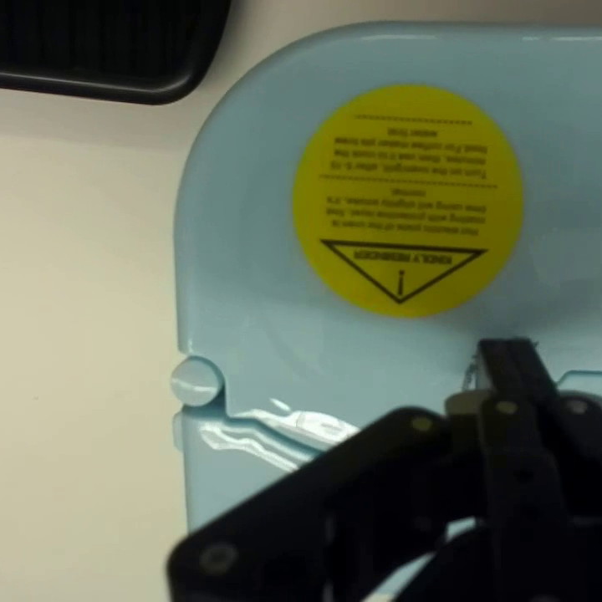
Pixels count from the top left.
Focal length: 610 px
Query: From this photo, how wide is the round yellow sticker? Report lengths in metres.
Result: 0.064 m.
